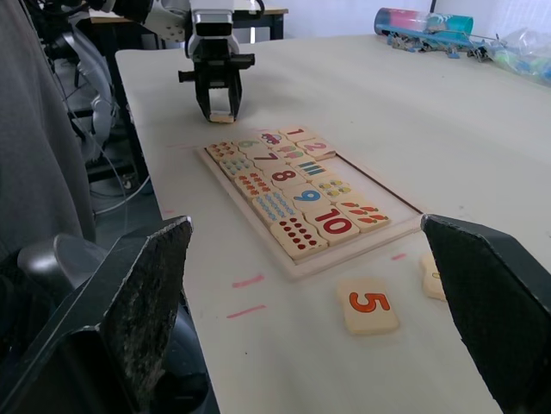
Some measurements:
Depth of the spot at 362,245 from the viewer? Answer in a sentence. The estimated depth of the spot at 362,245 from the camera is 22.9 centimetres.
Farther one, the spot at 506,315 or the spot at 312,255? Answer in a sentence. Between the spot at 506,315 and the spot at 312,255, the object deeper in the scene is the spot at 312,255.
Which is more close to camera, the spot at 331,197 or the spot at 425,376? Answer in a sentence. Weighing the spot at 331,197 against the spot at 425,376 for camera distance, the nearer is the spot at 425,376.
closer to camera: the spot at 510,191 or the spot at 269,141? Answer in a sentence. In the comparison between the spot at 510,191 and the spot at 269,141, the closer to the camera is the spot at 510,191.
